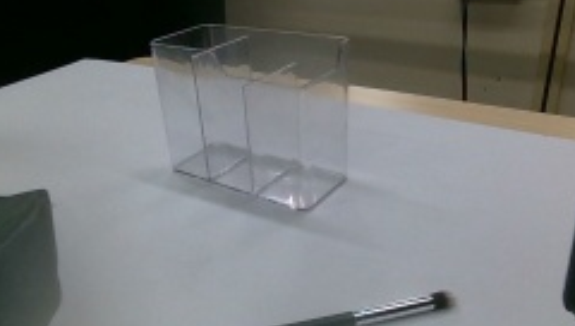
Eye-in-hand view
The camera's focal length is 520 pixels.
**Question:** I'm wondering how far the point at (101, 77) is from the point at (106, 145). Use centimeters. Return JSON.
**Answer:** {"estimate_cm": 22.0}

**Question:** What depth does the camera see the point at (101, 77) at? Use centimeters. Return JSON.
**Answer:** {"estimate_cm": 64.1}

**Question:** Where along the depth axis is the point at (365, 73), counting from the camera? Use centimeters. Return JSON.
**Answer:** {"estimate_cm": 166.7}

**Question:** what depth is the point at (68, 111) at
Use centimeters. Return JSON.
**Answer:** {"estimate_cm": 53.6}

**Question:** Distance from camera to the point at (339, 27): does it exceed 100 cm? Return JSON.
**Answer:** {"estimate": true}

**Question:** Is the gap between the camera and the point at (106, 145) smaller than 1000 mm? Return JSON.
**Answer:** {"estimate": true}

